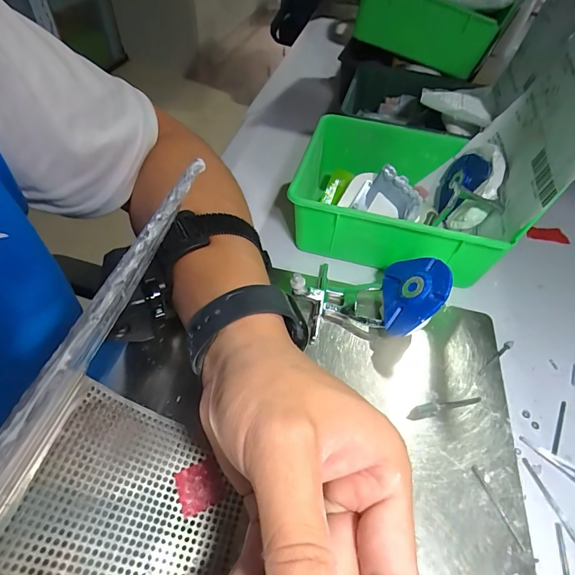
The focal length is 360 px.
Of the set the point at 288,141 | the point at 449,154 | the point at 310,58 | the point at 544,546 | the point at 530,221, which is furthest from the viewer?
the point at 310,58

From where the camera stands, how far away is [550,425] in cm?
23.6

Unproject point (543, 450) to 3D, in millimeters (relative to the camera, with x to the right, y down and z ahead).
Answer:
(162, 103, 226)

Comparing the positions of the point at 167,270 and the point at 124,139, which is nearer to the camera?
the point at 167,270

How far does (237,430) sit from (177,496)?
0.088 metres

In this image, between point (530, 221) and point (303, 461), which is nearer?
point (303, 461)

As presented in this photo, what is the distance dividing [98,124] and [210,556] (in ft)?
0.872

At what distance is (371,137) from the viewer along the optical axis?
0.365 m

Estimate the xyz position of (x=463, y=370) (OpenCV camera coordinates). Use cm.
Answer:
(12.6, 5.9, 25.6)

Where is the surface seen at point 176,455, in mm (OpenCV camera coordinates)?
(-60, 91, 194)

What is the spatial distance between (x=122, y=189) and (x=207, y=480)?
207 millimetres

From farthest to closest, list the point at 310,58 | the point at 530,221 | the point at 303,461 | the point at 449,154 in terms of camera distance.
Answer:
the point at 310,58, the point at 449,154, the point at 530,221, the point at 303,461

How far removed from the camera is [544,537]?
7.76 inches

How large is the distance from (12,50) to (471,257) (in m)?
0.320

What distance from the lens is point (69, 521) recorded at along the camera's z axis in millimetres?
156

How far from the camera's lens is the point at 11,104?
199mm

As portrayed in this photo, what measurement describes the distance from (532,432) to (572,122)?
0.204 m

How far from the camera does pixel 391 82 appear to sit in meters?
0.501

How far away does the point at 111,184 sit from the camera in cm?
25.8

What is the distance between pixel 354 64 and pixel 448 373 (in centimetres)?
44.3

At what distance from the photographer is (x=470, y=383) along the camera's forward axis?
0.820 feet

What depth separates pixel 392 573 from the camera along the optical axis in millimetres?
115

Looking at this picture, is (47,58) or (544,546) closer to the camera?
(544,546)
